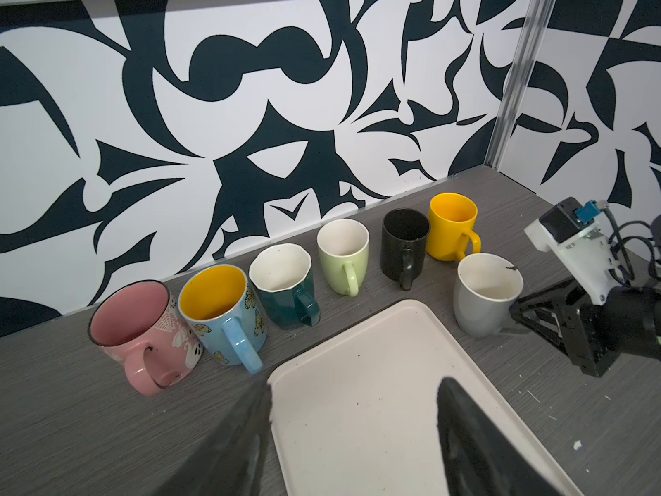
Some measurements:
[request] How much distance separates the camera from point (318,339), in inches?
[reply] 17.2 inches, roughly.
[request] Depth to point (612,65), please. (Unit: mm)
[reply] Estimated at 477 millimeters.
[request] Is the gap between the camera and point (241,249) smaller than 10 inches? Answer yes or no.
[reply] No.
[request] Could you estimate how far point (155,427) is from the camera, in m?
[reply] The camera is 0.380 meters from point (155,427).
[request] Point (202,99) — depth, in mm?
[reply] Around 438 millimeters.
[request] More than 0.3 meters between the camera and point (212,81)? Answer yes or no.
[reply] Yes.
